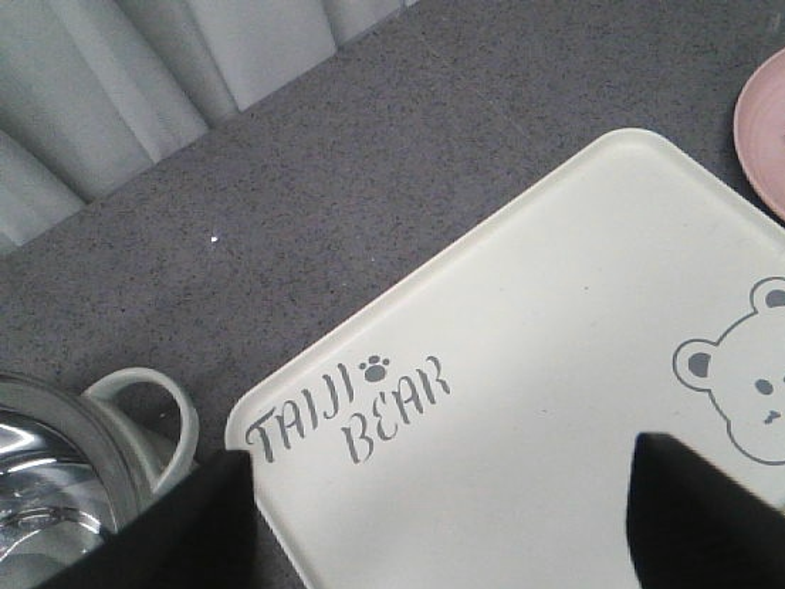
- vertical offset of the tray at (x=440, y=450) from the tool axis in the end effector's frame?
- Down by 17.4 centimeters.
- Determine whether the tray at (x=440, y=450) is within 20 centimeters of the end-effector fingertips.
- No.
